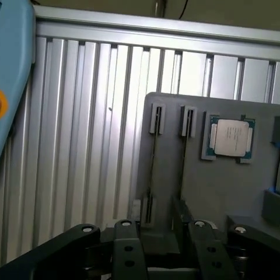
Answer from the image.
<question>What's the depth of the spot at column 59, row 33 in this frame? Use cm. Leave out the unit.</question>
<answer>28.3</answer>
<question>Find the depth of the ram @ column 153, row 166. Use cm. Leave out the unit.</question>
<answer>28.3</answer>
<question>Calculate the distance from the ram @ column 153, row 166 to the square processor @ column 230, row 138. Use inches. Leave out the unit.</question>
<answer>3.8</answer>
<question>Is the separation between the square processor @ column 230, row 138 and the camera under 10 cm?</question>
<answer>nope</answer>
